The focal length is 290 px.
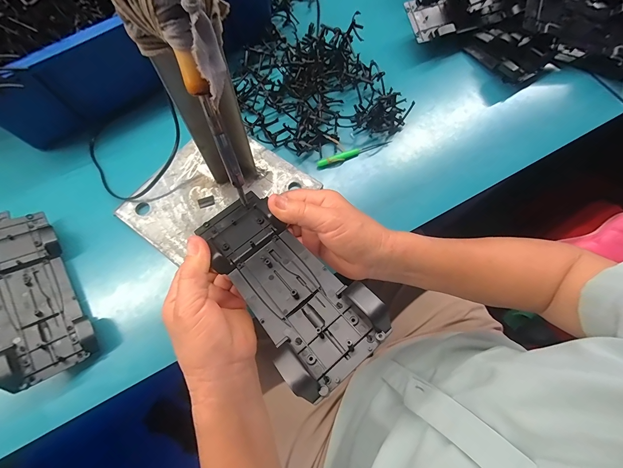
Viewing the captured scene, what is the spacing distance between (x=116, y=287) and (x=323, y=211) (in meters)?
0.265

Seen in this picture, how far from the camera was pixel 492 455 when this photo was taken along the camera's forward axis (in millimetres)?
198

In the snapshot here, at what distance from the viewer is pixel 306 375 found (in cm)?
17.8

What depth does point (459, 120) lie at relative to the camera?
0.446 meters

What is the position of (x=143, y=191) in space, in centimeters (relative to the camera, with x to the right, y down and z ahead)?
(-22.2, -5.6, 38.0)

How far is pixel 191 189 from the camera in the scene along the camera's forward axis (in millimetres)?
383

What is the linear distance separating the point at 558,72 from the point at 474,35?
0.515 feet

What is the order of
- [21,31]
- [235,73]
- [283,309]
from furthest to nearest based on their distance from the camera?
[235,73], [21,31], [283,309]

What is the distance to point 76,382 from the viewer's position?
0.995 feet

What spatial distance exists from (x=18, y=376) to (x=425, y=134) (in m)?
0.556

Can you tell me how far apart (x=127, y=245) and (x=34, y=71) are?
0.706ft

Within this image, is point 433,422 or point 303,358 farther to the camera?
point 433,422

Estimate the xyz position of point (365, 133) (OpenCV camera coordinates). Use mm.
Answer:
(81, -150, 430)

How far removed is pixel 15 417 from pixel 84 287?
0.448 feet

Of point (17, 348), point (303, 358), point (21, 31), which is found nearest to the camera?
point (303, 358)

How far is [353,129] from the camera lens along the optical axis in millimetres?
425

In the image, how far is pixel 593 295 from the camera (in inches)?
10.13

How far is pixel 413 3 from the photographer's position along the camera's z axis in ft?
1.488

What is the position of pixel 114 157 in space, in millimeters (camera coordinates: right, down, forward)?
(-273, -106, 400)

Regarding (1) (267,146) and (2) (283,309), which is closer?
(2) (283,309)

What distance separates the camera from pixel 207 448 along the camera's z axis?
225mm

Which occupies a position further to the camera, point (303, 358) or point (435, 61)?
point (435, 61)

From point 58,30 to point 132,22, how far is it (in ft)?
0.798
